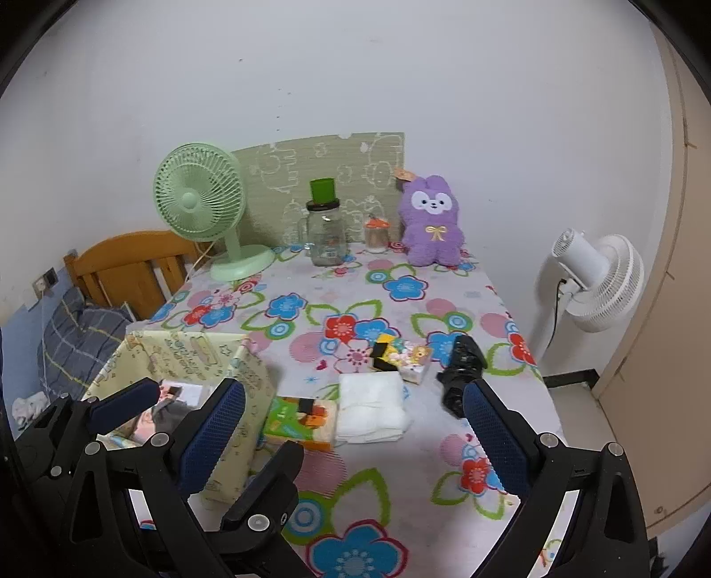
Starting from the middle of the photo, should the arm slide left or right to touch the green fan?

left

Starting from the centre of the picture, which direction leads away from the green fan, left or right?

right

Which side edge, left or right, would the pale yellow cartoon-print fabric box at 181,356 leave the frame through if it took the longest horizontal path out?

right

